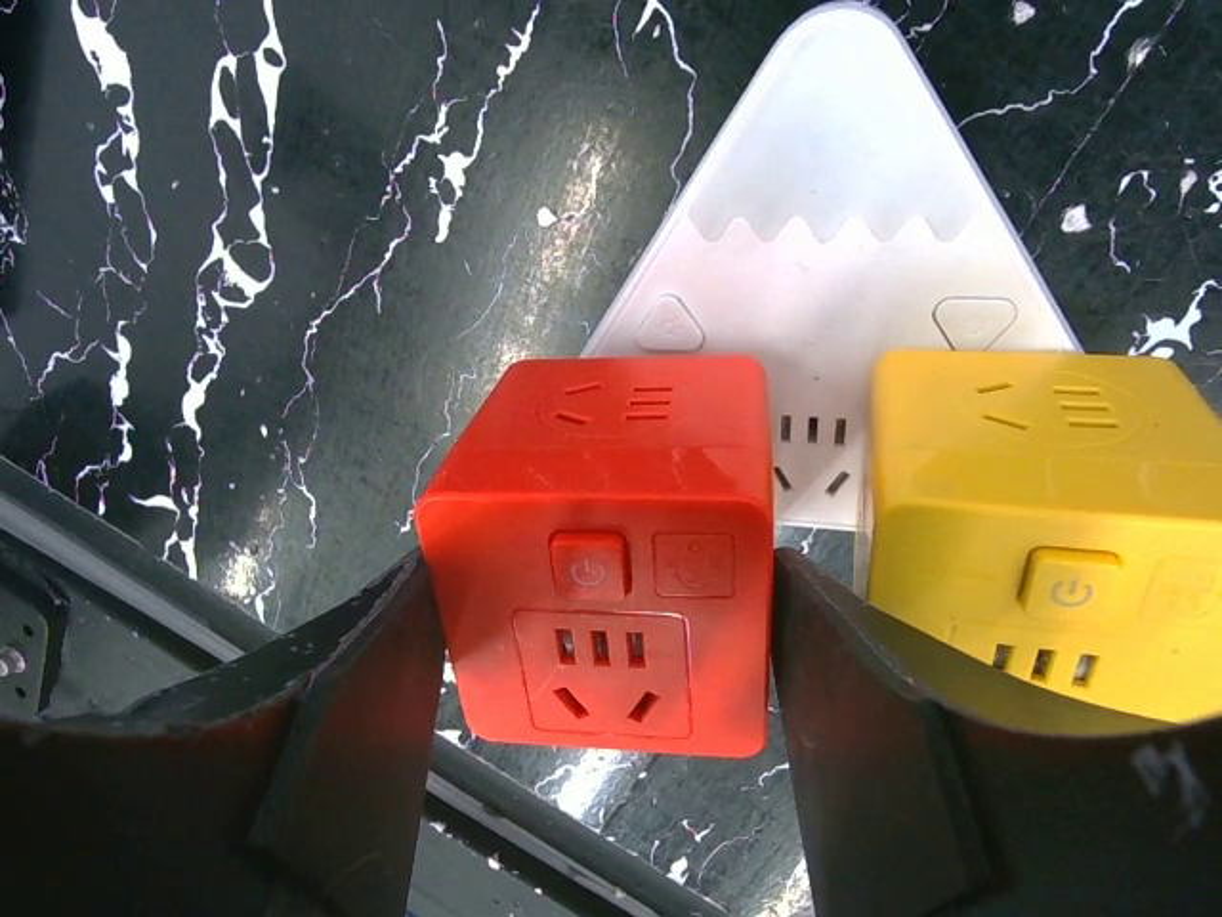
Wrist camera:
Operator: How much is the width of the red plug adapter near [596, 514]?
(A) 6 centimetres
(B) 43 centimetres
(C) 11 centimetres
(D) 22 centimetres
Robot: (A) 6 centimetres
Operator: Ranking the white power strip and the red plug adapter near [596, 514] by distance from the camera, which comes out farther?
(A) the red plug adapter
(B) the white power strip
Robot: (B) the white power strip
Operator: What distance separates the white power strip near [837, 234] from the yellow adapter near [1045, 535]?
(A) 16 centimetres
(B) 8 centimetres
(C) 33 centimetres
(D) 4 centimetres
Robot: (B) 8 centimetres
